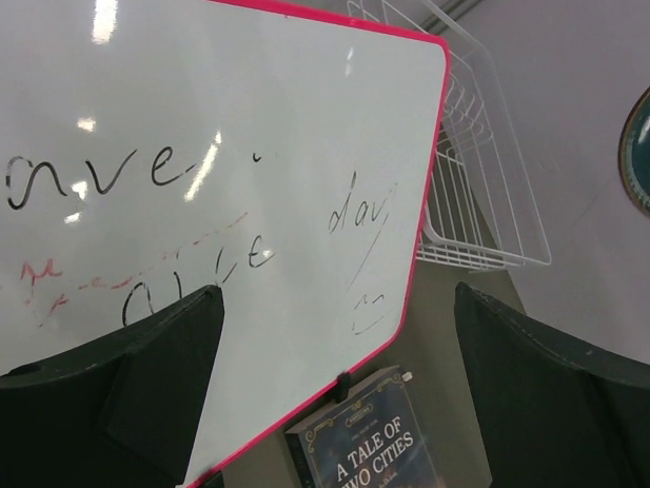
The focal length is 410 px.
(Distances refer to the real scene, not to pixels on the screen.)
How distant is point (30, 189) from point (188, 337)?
93 mm

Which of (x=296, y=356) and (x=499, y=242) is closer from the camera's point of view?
(x=296, y=356)

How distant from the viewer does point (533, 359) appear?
0.085m

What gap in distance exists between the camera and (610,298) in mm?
691

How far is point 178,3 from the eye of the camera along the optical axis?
0.171 meters

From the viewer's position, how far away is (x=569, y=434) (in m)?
0.072

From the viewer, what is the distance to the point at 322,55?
23.9 centimetres

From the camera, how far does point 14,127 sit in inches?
5.69

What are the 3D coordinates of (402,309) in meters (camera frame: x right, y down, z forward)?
(0.083, 0.070, 0.438)

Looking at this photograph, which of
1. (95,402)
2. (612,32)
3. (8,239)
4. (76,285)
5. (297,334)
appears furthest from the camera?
(612,32)

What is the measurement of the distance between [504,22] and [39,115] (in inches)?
30.87

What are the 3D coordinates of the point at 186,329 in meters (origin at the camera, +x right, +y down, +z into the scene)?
(-0.039, 0.024, 0.116)

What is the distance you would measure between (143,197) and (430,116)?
25.5 centimetres

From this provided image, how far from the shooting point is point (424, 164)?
370mm

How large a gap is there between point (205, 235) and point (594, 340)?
0.760 meters

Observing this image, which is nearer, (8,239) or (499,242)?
(8,239)

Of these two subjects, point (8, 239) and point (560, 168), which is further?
point (560, 168)

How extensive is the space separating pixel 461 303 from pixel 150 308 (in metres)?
0.153

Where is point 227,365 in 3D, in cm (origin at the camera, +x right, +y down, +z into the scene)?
(-6.3, 7.7, 26.5)

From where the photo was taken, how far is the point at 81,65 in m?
0.153

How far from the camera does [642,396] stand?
0.054 metres

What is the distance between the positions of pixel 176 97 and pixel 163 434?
0.464 ft

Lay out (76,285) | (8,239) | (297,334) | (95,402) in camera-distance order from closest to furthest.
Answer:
1. (95,402)
2. (8,239)
3. (76,285)
4. (297,334)
